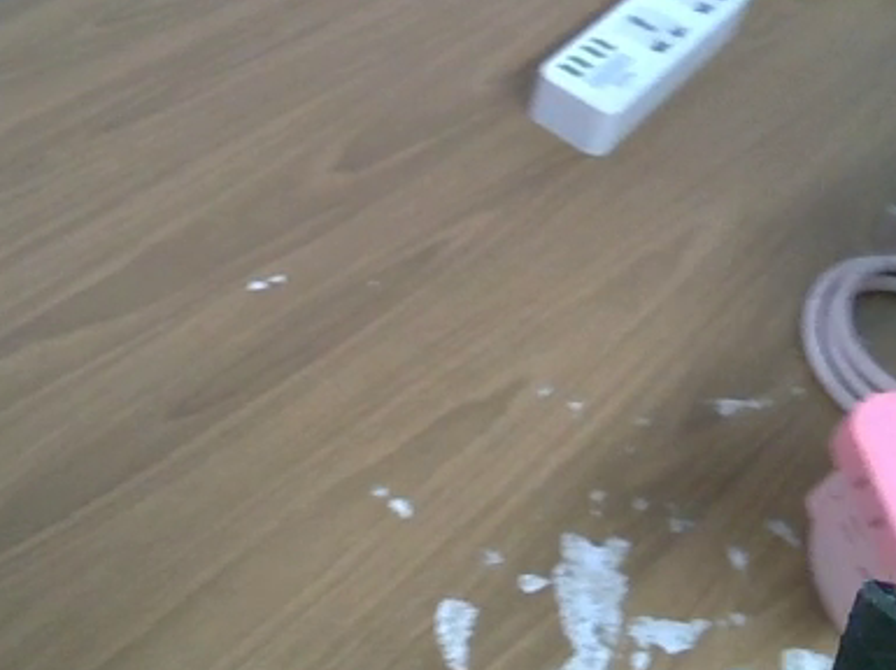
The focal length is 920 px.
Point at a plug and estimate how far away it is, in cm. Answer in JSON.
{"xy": [599, 87], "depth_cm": 47.2}
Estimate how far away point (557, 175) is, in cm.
47.6
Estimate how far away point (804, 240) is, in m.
0.465
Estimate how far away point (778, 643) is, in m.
0.344
